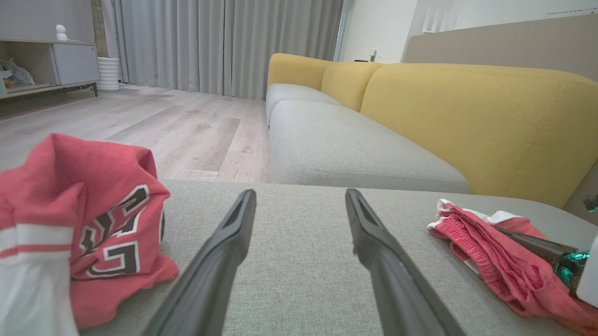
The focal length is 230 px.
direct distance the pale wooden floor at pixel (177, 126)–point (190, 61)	6.1 feet.
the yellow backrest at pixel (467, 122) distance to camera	2.5 feet.
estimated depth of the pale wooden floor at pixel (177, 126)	5.7 feet.
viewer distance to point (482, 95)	2.3 feet.
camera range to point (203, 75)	10.3 feet.
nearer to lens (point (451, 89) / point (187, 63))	Point (451, 89).
